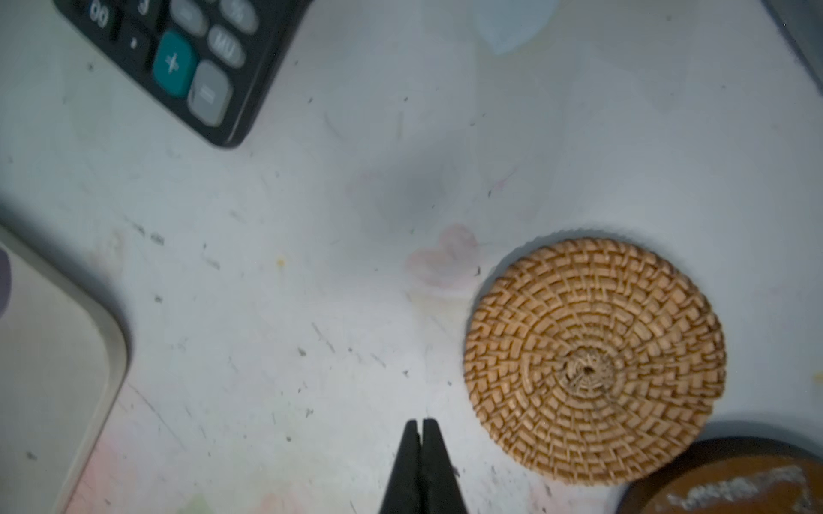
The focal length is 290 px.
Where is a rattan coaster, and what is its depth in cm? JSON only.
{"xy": [592, 360], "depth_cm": 13.1}
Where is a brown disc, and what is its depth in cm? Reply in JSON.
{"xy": [730, 481], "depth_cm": 12.1}
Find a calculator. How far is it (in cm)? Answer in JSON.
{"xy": [178, 58], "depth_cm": 13.0}
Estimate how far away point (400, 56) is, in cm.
13.1
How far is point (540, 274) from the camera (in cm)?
13.1
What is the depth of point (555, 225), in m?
0.130
